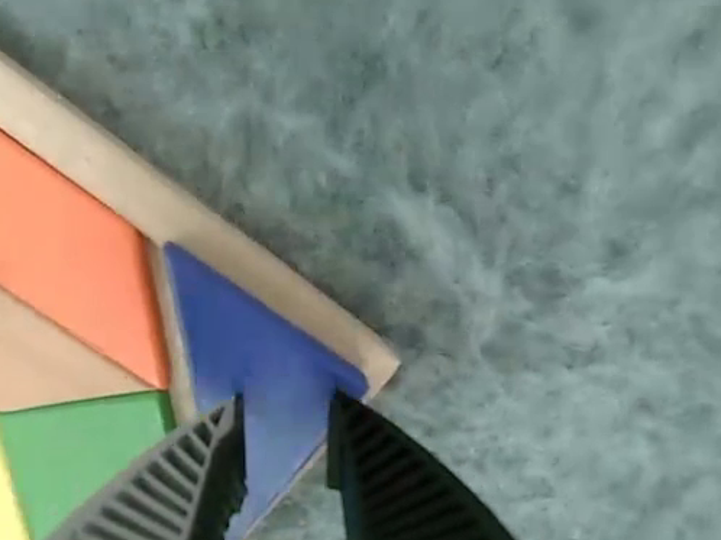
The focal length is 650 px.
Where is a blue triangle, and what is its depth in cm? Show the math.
Pixel: (246, 351)
Edge pixels: (194, 396), (345, 361)
Size in pixels = √((345 - 194)² + (396 - 361)²) = 155 px
True size ≈ 3.1 cm
Depth = focal length × true size / size in pixels = 650 × 3.1 / 155 = 13.0 cm
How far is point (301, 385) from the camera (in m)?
0.131
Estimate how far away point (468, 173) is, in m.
0.133
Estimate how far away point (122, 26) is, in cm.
12.3
